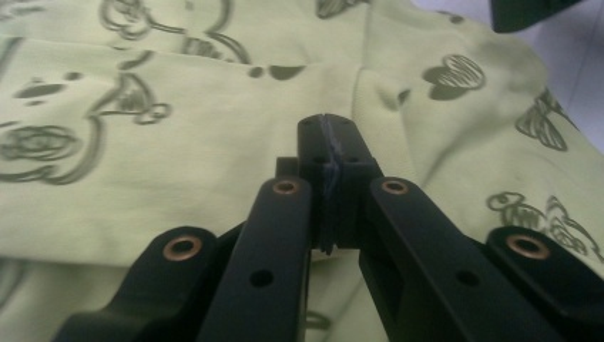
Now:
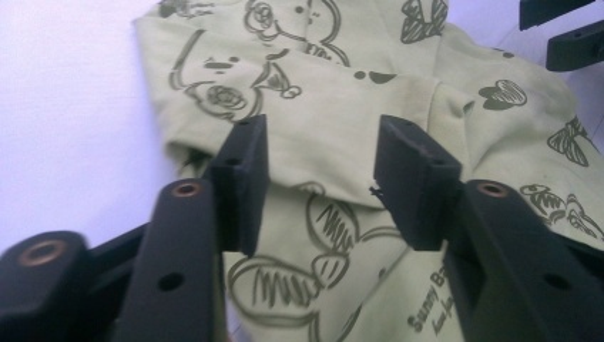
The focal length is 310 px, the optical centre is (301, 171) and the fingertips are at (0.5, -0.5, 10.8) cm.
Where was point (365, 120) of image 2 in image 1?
[263, 134]
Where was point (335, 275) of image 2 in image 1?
out of view
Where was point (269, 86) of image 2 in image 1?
[119, 109]
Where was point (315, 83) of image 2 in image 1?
[191, 94]
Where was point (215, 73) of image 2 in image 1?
[30, 104]
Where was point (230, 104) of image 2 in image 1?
[46, 153]
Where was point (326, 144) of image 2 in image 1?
[202, 183]
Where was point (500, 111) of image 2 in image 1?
[452, 101]
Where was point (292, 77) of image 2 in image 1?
[159, 91]
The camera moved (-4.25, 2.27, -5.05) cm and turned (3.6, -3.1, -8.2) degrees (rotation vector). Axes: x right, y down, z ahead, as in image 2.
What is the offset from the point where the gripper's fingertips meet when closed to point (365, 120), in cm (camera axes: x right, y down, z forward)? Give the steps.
Same point in image 1: (263, 134)
Lens distortion: small
Corrected for the turn = (263, 134) rotated by (-3.6, 3.1, 8.2) degrees = (284, 150)
Disparity in x = 284 − 365 = -81 px
Pixels from centre = 284 − 301 = -17 px
Depth = (focal length × move right − pixels from centre × move ahead) ÷ disparity = (310 × (-4.25) − (-17) × (-5.05)) ÷ (-81) = (-1317.5 − 85.85) ÷ (-81) = -1403.35 ÷ (-81) = 17.3 cm
Right of the camera = (x − centre x) × depth ÷ focal length = (365 − 301) × 17.3 ÷ 310 = 3.6 cm
Down from the camera = (y − centre y) × depth ÷ focal length = (120 − 171) × 17.3 ÷ 310 = -2.8 cm
Offset = (right, down, depth) − fingertips = (3.6, -2.8, 17.3) − (0.5, -0.5, 10.8) = (3.1, -2.3, 6.5) cm
Would closing now pinch that exact spot? no
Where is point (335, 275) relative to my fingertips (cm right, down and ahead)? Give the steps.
Same point in image 1: out of view, so can't triangulate
Depth by eye ≈ 12.8 cm
Right of the camera = (x − centre x) × depth ÷ focal length = (335 − 301) × 12.8 ÷ 310 = 1.4 cm
Down from the camera = (y − centre y) × depth ÷ focal length = (275 − 171) × 12.8 ÷ 310 = 4.3 cm
Offset = (right, down, depth) − fingertips = (1.4, 4.3, 12.8) − (0.5, -0.5, 10.8) = (0.9, 4.8, 2.0) cm
Would closing now pinch that exact spot? no
